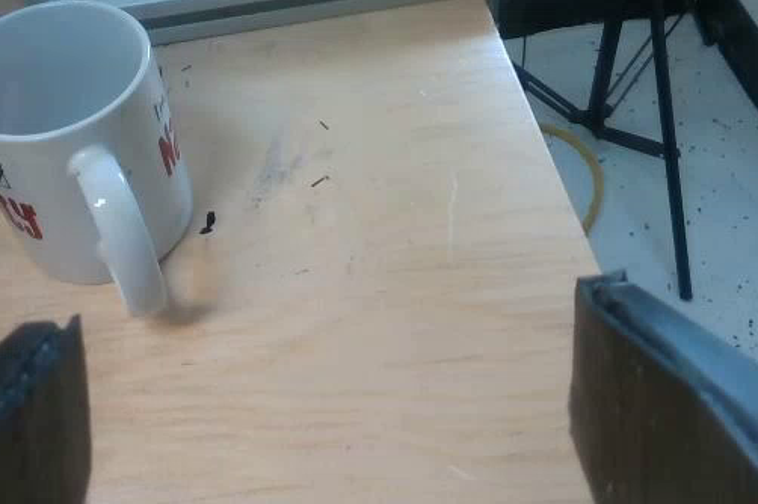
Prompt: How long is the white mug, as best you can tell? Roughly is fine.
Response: Approximately 13 centimeters.

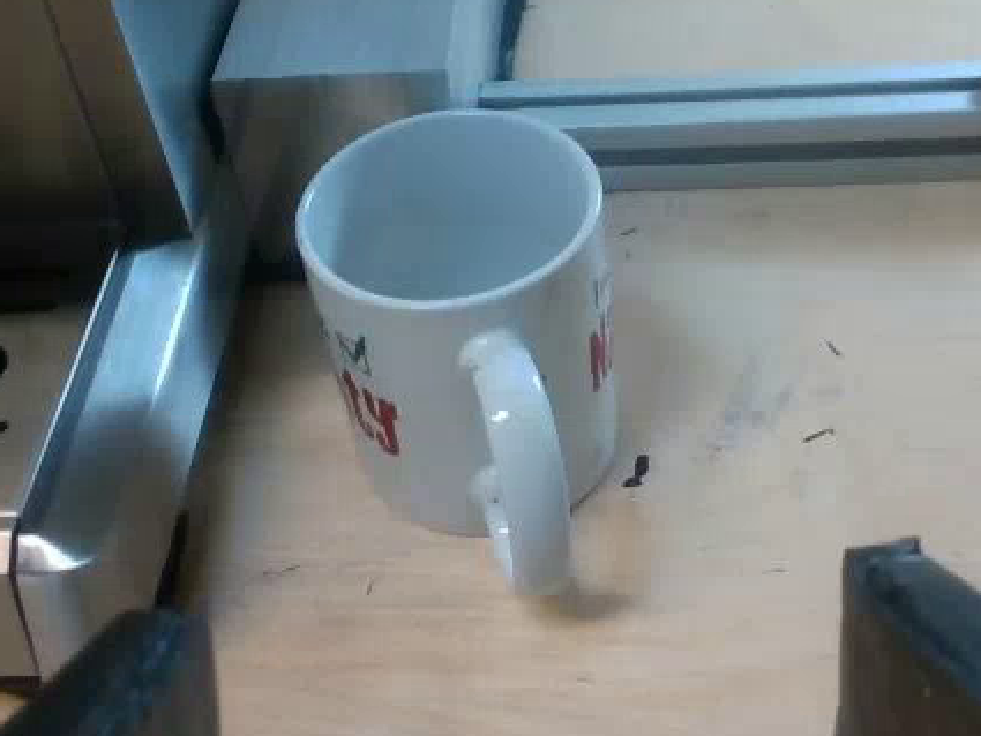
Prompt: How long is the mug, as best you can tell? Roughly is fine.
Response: Approximately 12 centimeters.

